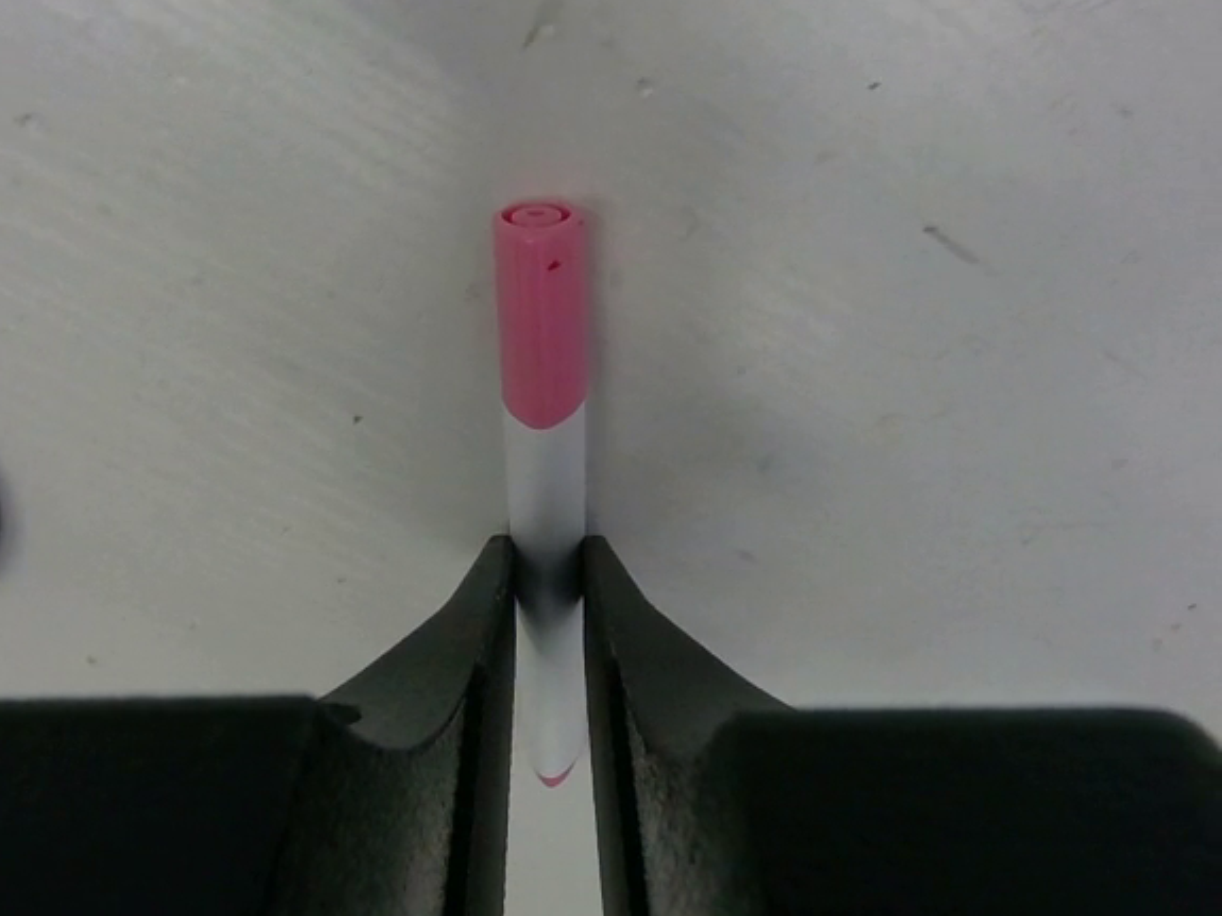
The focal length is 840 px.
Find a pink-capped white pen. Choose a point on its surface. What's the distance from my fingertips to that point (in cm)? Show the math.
Where the fingertips would meet: pixel (550, 530), depth ≈ 14.9 cm
Pink-capped white pen: pixel (538, 234), depth ≈ 11.1 cm
Forward = object depth - fingertip depth = 11.1 - 14.9 = -3.8 cm
Right of the fingertips ≈ -0.1 cm
Down from the fingertips ≈ -4.4 cm
Total distance = √(forward² + right² + down²) = √((-3.8)² + (-0.1)² + (-4.4)²) = 5.8 cm
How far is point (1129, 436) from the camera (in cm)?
13.2
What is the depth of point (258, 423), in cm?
14.0
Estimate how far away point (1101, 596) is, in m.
0.152
